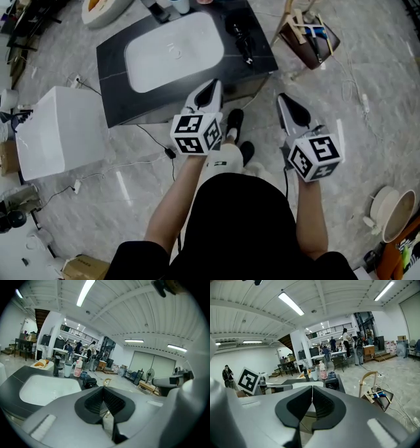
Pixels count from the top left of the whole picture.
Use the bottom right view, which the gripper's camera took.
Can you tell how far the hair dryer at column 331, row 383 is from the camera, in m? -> 0.481 meters
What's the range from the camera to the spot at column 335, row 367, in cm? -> 287.8 centimeters
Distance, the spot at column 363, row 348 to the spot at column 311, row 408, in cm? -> 313.4 centimeters
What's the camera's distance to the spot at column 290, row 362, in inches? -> 141.2 inches
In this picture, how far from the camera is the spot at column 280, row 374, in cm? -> 416.8 centimeters
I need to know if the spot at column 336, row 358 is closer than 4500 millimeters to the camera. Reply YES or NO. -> YES
